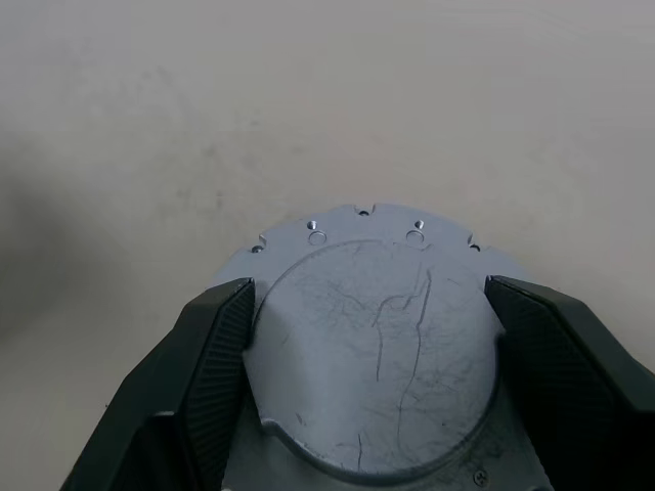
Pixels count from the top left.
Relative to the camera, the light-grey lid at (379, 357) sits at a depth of 8.5 centimetres.
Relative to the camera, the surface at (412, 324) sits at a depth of 8.9 centimetres.
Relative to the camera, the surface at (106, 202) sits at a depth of 15.1 centimetres.
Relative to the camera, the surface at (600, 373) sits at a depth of 6.0 centimetres.
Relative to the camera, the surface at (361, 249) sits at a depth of 10.3 centimetres.
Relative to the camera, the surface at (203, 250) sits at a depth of 14.2 centimetres.
